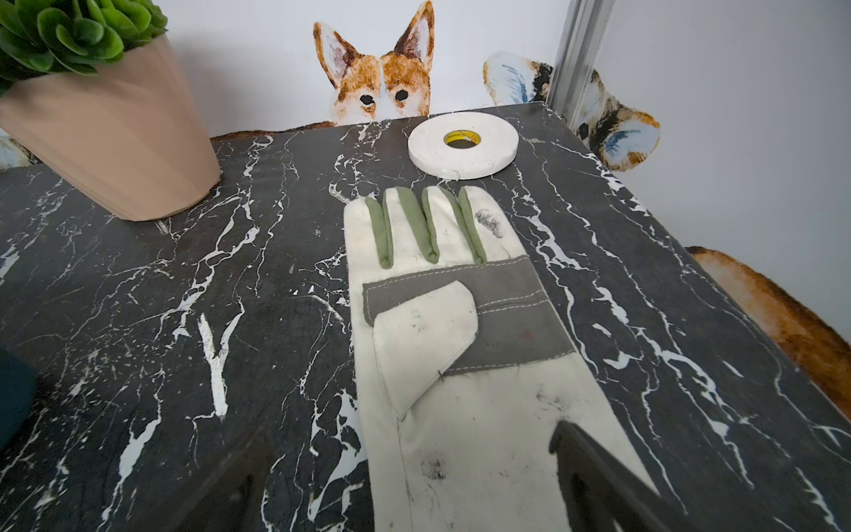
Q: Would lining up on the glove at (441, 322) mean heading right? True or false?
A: true
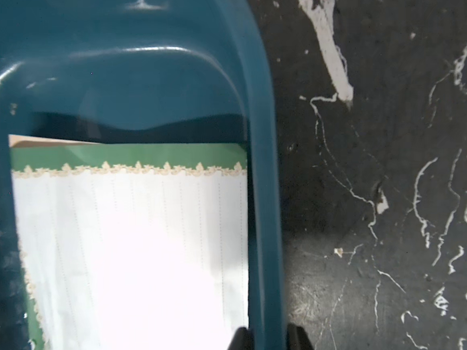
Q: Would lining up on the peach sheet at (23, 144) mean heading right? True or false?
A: false
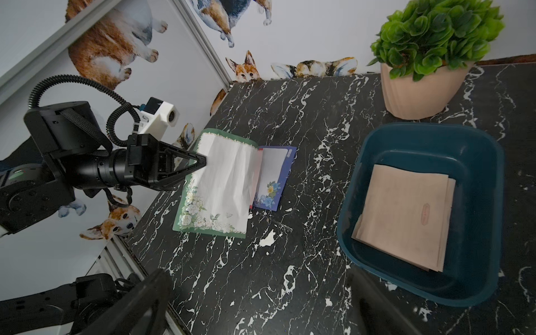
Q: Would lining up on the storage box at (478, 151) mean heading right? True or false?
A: true
